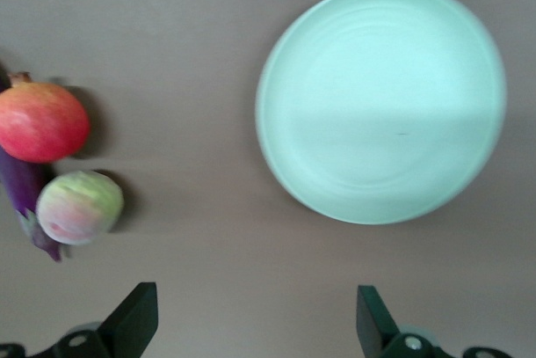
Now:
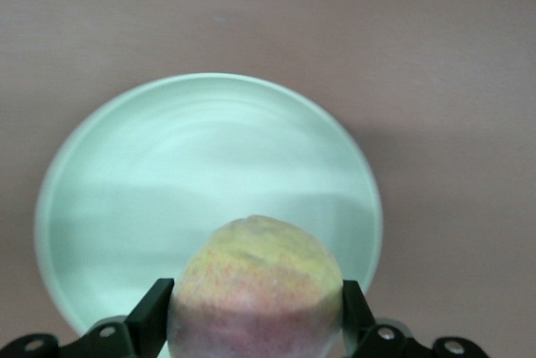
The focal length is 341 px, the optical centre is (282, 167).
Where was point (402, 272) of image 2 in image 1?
[518, 144]
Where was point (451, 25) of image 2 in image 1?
out of view
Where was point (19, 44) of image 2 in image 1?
out of view
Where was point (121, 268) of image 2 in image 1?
[302, 142]
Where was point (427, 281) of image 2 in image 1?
out of view
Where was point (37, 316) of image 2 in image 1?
[244, 180]
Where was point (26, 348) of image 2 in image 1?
on the gripper
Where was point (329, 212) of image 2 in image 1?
[457, 92]
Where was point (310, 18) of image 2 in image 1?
out of view
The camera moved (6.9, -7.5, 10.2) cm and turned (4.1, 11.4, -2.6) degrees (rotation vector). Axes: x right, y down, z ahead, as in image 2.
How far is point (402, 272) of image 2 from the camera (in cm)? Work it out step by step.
Same point in image 1: (518, 144)
Lens distortion: small
Corrected for the turn = (518, 144) rotated by (-4.1, -11.4, 2.6) degrees = (429, 178)
Disparity in y = 178 - 272 = -94 px
Pixels from centre = 178 - 167 = 11 px
Depth = (focal length × move down - pixels from centre × move ahead) / disparity = (341 × (-7.5) - 11 × 10.2) / (-94) = (-2557.5 - 112.2) / (-94) = -2669.7 / (-94) = 28.4 cm
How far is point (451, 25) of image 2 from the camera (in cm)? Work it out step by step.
Same point in image 1: out of view, so can't triangulate
Depth by eye ≈ 24.5 cm
